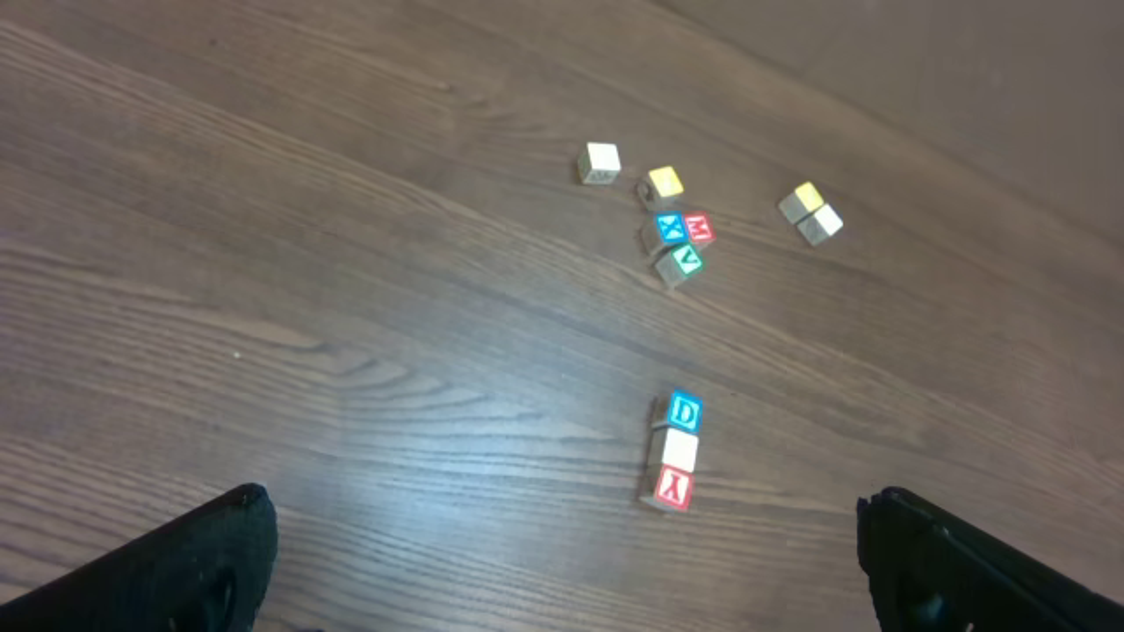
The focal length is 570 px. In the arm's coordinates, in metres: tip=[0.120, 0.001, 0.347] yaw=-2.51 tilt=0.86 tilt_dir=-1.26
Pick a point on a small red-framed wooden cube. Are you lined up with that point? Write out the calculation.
Small red-framed wooden cube: pixel (670, 483)
Going straight down, the gripper lands at: (384, 520)
Gap right in the picture ≈ 0.218 m
Gap up in the picture ≈ 0.032 m
Picture right, in the arm's axes = (cos(yaw), sin(yaw)) = (cos(-2.51), sin(-2.51)) = (-0.807, -0.590)
Picture up, in the arm's axes = (-sin(yaw), cos(yaw)) = (0.590, -0.807)
Move = gap right * picture right + gap up * picture up = 0.218 * (-0.807, -0.590) + 0.032 * (0.590, -0.807) = (-0.157, -0.154) m
Target = tip + move = (0.120, 0.001) + (-0.157, -0.154) = (-0.037, -0.153) m
Length of the move = sqrt((-0.157)^2 + (-0.154)^2) = 0.220 m
Lined up (within 0.02 m)? 0.220 >= 0.02, so no
